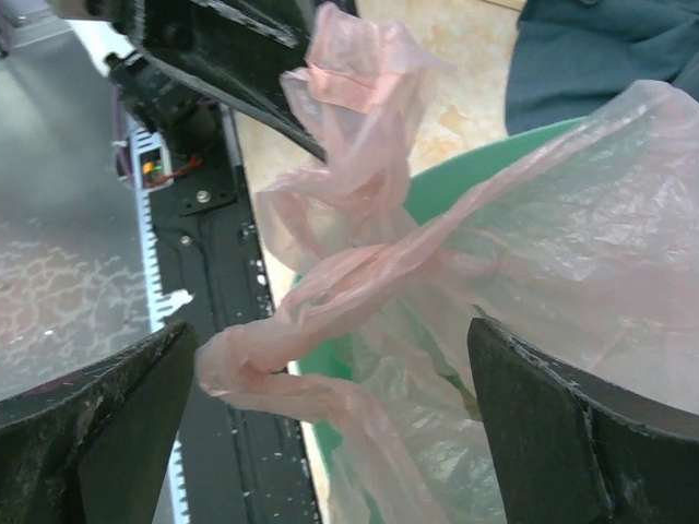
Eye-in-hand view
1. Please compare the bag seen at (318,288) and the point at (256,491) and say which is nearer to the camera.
The bag seen at (318,288).
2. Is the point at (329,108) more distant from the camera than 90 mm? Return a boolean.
True
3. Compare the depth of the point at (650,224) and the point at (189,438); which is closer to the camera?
The point at (650,224).
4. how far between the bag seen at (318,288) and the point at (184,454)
Approx. 392 mm.
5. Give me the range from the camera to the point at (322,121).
Approx. 108 mm.
